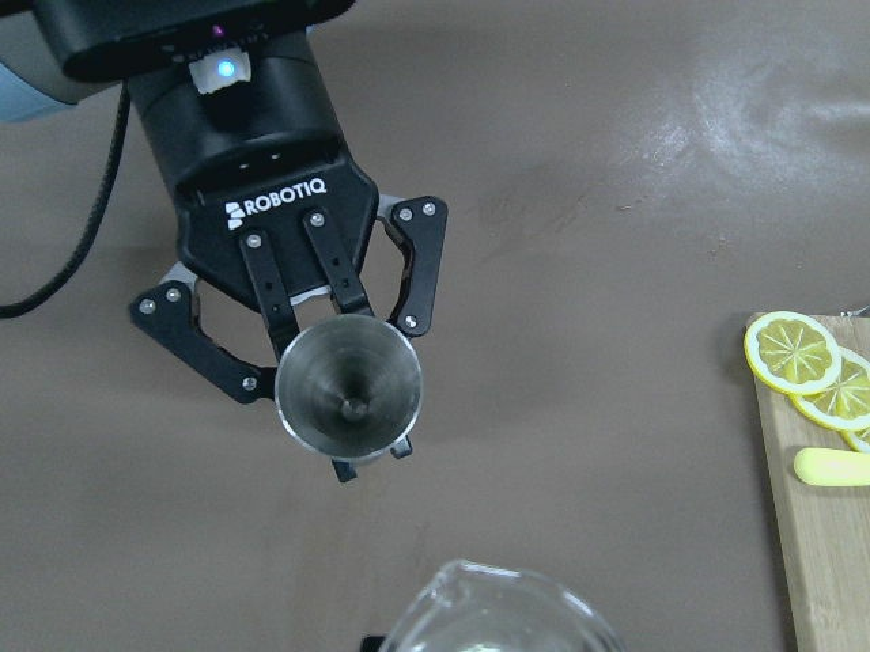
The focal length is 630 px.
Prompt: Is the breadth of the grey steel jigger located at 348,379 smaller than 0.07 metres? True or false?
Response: True.

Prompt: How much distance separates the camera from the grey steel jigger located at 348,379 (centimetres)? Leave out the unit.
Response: 20.3

